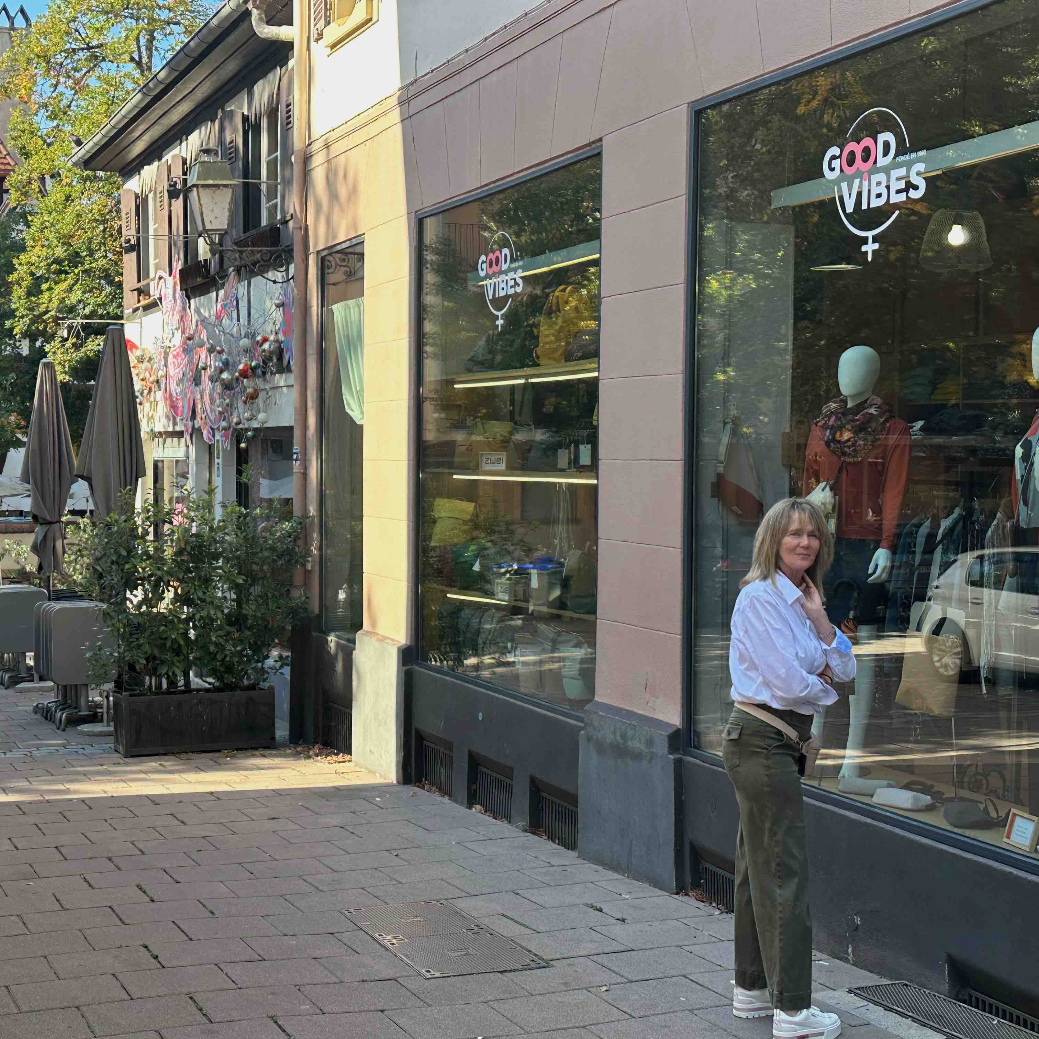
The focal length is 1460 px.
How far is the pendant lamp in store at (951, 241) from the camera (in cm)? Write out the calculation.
Endpoints: (919, 261), (992, 261)
Physical size ≈ 24.4 cm
Apparent size = 992 − 919 = 73 px
Depth = focal length × physical size ÷ apparent size = 1460 × 24.4 ÷ 73 = 488.0 cm
